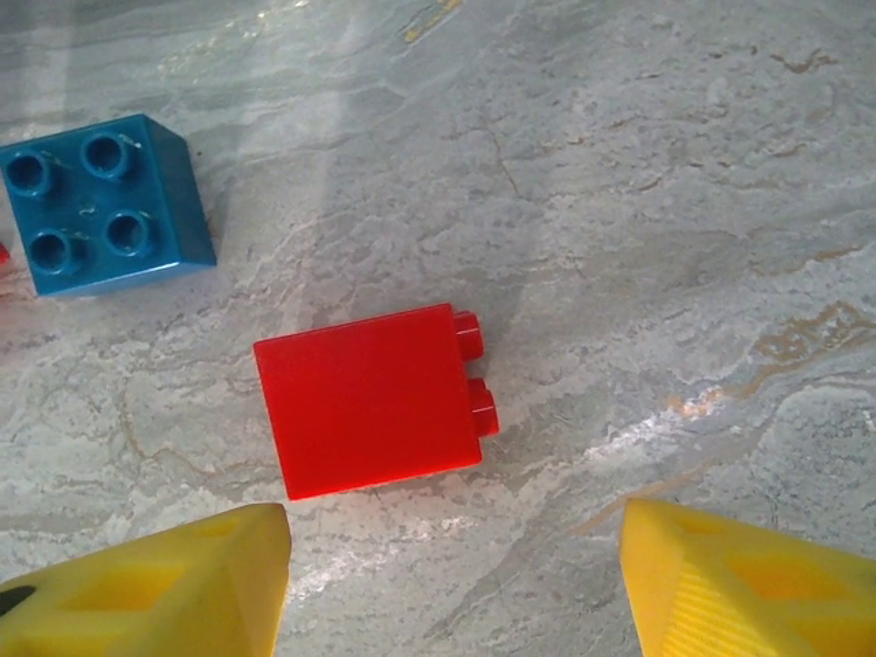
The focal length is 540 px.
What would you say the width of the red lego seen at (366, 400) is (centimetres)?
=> Probably around 4.3 centimeters.
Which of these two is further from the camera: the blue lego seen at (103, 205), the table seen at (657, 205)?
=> My answer is the table.
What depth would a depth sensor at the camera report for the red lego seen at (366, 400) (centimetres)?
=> Its depth is about 10.4 centimeters.
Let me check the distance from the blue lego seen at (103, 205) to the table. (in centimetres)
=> About 12.5 centimeters.
